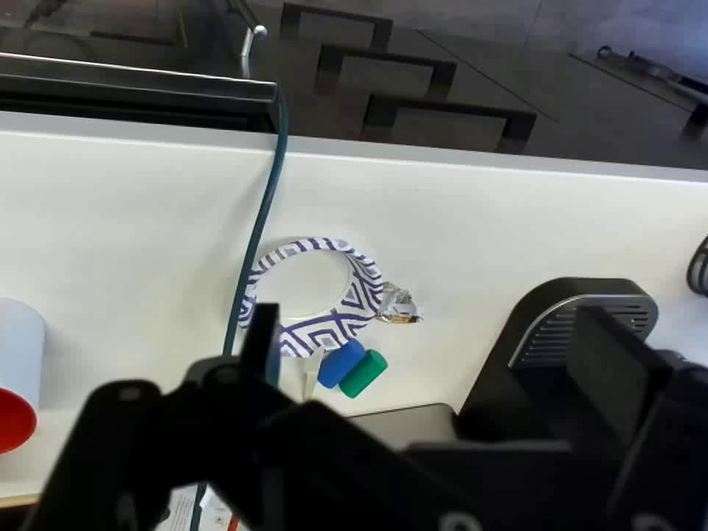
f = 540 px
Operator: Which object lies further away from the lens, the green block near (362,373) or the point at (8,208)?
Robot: the green block near (362,373)
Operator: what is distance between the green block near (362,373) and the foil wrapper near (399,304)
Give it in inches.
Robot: about 4.3 inches
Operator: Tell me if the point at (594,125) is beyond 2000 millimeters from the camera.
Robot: nope
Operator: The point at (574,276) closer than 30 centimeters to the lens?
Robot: nope
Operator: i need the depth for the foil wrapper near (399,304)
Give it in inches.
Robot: about 23.7 inches
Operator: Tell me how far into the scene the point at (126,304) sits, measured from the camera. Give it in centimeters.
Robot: about 52.0 centimeters
